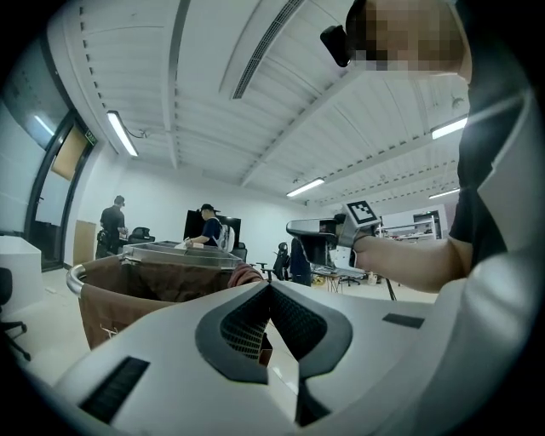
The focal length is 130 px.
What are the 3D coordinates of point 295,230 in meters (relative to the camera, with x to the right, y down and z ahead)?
(0.051, 0.027, 0.263)

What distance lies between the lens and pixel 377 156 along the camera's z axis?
6.921 feet

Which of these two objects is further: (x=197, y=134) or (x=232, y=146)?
(x=232, y=146)

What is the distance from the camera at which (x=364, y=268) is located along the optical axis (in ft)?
0.650

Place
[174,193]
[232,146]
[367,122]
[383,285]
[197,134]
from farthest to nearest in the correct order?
[383,285]
[174,193]
[232,146]
[197,134]
[367,122]

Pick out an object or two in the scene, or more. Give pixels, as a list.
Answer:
- cloth (242, 274)

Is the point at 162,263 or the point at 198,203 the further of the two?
the point at 198,203

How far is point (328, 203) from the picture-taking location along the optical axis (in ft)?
14.859

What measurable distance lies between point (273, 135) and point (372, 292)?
4.510 meters

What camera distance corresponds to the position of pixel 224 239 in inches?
76.01

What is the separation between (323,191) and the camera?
4028 mm

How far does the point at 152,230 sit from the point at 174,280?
310.3 centimetres

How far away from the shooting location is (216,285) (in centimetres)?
42.0

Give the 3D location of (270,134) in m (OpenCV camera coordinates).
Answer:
(-0.017, -1.487, 2.046)

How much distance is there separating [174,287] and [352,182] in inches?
163.65

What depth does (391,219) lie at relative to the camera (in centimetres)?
410.0

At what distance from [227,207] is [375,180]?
4.256 metres

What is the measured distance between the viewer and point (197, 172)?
308.0 cm
